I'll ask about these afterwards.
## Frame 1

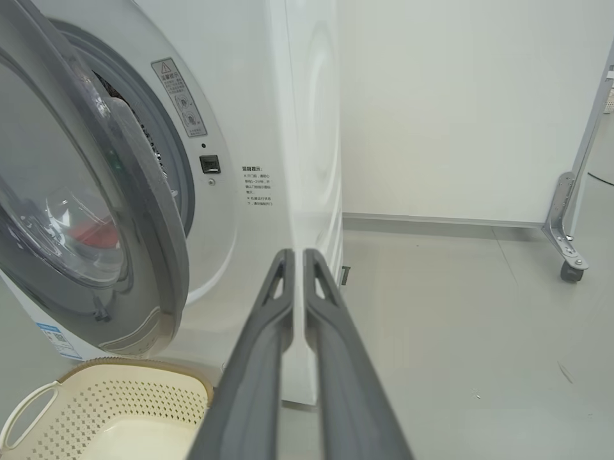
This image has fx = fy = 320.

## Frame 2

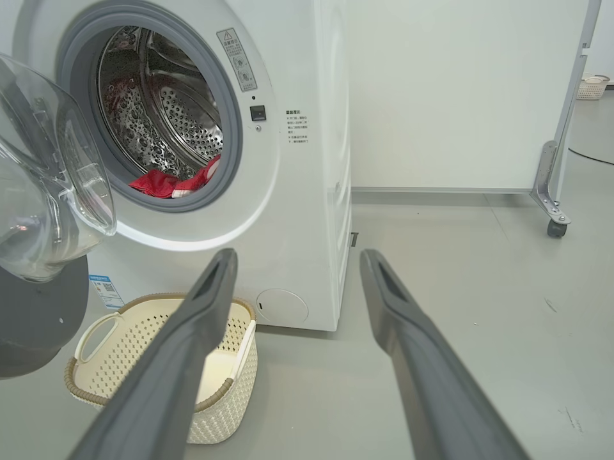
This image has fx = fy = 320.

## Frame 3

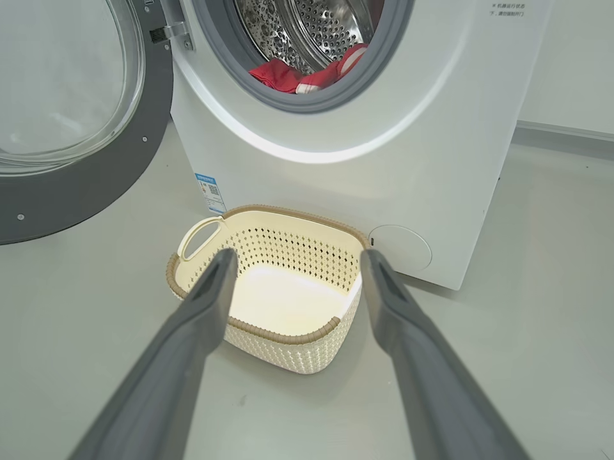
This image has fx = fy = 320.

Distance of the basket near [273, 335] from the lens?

371 millimeters, roughly.

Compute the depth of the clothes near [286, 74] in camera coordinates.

Maybe 496 millimeters.

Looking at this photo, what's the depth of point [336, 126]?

Looks like 454 millimeters.

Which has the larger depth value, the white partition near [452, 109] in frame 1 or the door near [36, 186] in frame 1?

Farther: the white partition

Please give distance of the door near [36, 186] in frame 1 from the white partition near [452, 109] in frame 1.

Roughly 834 millimeters.

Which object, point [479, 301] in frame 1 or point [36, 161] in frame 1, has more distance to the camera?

Point [479, 301] in frame 1 is farther.

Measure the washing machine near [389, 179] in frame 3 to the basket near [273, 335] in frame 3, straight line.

My estimate is 259 millimeters.

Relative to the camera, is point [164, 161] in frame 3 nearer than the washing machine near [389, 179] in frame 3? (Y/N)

N.

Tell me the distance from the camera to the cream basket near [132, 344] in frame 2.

The depth is 573 millimeters.

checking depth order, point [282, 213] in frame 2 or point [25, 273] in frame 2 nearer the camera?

Point [25, 273] in frame 2 is in front.

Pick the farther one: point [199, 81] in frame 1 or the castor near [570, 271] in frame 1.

The castor near [570, 271] in frame 1 is further away.

